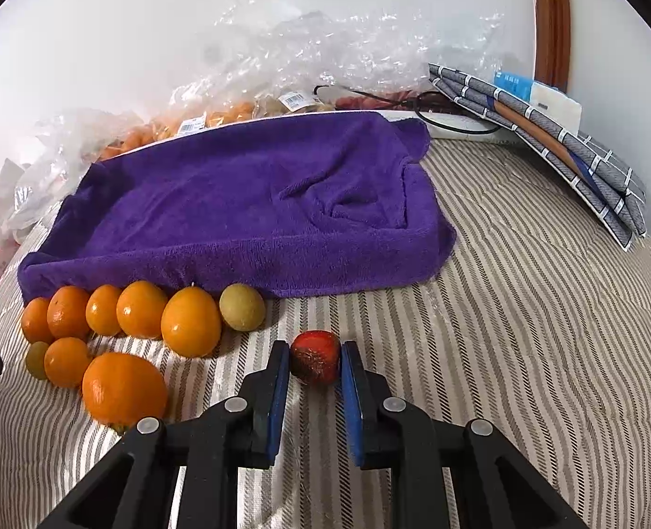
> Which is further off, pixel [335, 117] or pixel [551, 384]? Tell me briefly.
Pixel [335, 117] is deeper.
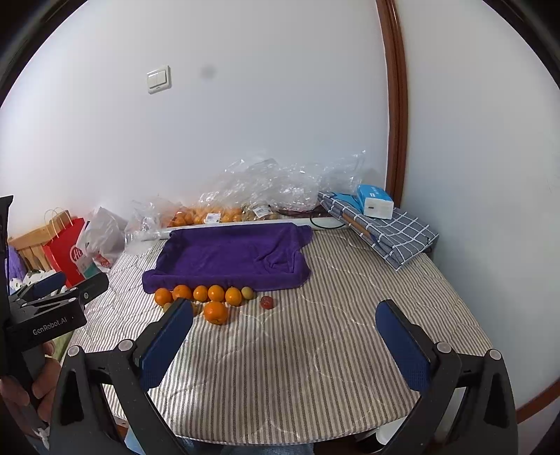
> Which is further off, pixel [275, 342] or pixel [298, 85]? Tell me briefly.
Pixel [298, 85] is deeper.
